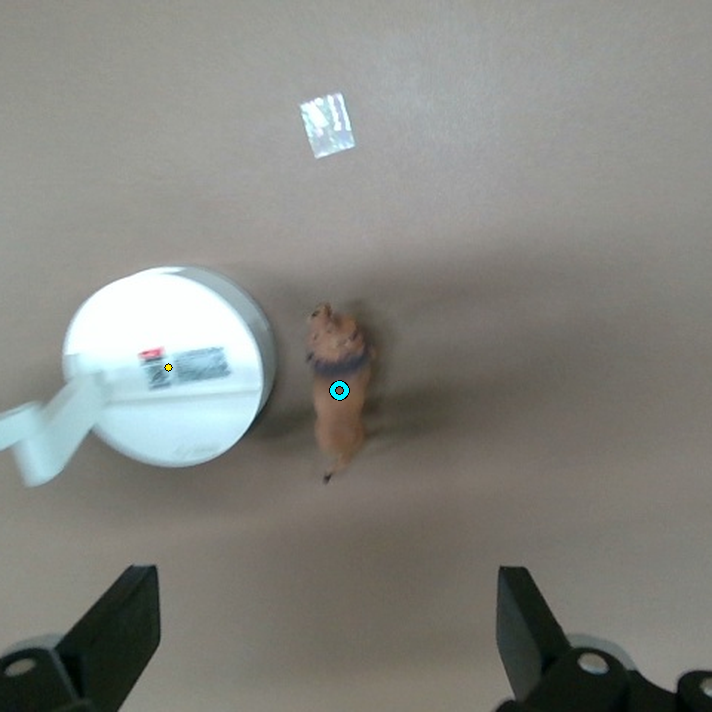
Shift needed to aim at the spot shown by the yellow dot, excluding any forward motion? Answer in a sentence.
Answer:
Slide 11 cm left and 4 cm up.
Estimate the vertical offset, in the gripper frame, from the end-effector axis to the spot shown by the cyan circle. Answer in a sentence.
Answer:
The spot shown by the cyan circle is 3 cm up.
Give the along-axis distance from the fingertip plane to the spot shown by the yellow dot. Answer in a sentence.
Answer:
That'd be 18 cm.
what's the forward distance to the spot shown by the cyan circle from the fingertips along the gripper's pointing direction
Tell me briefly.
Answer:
14 cm forward.
